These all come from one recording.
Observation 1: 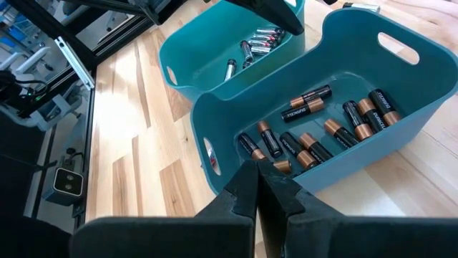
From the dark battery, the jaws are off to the left as seen in the photo.
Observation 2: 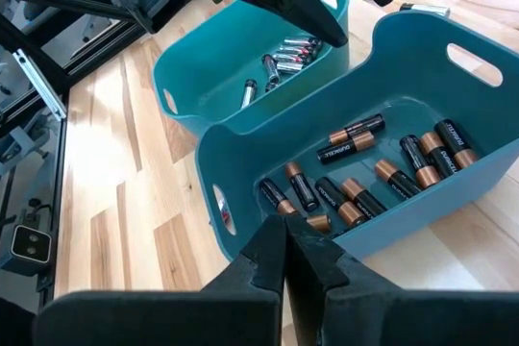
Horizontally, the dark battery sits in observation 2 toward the right.
